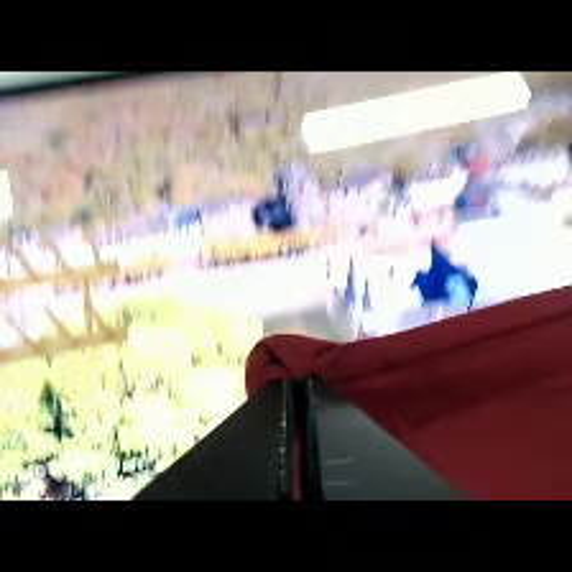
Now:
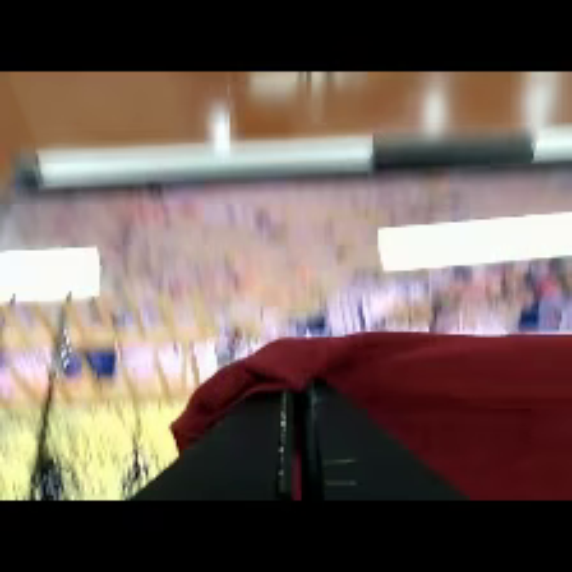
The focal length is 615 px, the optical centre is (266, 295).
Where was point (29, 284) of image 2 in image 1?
out of view
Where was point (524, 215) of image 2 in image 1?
[430, 87]
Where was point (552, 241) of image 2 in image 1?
[460, 112]
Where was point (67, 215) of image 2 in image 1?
out of view
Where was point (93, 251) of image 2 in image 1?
out of view
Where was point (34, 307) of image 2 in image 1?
out of view
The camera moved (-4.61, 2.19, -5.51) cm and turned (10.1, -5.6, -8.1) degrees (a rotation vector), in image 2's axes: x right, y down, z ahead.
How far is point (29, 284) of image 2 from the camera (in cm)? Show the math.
Match in image 1: out of view, so can't triangulate
Estimated depth: about 90.6 cm
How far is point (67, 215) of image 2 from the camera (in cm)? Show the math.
Match in image 1: out of view, so can't triangulate
Estimated depth: about 101.0 cm
